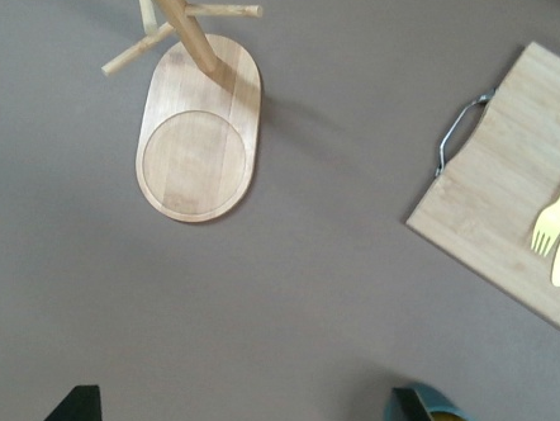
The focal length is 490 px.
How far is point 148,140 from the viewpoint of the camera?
56.9 cm

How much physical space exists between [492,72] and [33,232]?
1.840 ft

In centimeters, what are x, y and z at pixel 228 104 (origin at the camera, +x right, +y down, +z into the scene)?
(-5.9, -12.0, 56.4)

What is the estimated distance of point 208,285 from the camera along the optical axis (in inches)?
21.86

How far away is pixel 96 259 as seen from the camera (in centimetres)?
57.0

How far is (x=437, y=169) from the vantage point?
21.34 inches

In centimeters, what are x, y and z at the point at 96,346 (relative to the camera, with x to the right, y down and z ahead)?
(-21.2, 15.8, 56.0)

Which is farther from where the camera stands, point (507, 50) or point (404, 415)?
point (507, 50)

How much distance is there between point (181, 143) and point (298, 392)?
308 mm

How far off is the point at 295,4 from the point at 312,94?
0.110m

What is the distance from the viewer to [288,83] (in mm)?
572

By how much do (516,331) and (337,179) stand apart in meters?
0.252

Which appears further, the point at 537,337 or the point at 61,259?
the point at 61,259

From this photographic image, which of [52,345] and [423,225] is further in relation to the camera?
[52,345]

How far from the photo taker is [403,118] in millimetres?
556

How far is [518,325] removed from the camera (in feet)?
1.709

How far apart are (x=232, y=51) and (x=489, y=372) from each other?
455 millimetres

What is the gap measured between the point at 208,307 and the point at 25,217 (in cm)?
24.7

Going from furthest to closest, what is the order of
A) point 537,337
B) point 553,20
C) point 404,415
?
point 553,20 > point 537,337 > point 404,415

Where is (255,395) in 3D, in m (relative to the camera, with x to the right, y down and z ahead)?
(-0.028, 0.205, 0.537)

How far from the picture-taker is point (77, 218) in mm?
578

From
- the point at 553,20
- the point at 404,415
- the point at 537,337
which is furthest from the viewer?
the point at 553,20

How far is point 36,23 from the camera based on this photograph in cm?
60.9
